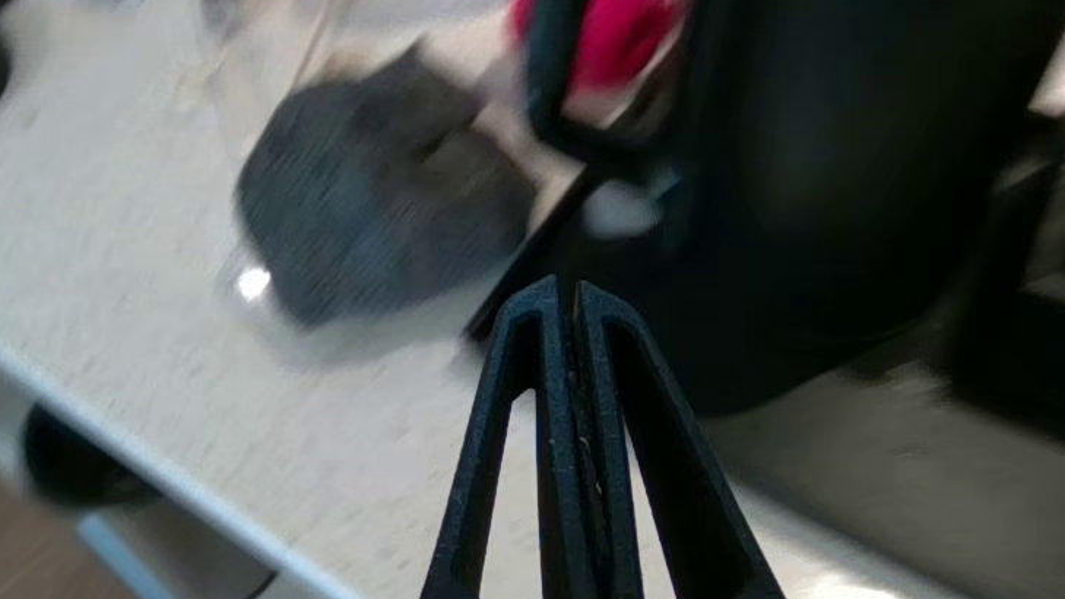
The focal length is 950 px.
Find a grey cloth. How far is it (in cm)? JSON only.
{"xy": [384, 196], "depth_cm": 37.8}
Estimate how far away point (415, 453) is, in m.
0.372
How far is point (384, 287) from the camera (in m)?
0.380
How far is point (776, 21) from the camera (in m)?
0.279
